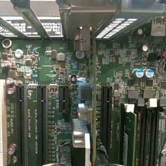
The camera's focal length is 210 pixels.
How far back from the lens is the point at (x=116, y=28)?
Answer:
About 14.2 cm.
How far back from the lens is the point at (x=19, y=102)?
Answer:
About 19.8 cm.
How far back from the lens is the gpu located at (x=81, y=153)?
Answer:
About 12.2 cm.
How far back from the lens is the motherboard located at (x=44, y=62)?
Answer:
About 20.2 cm.
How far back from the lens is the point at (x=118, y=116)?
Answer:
About 21.0 cm.
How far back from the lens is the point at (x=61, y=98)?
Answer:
About 19.9 cm.
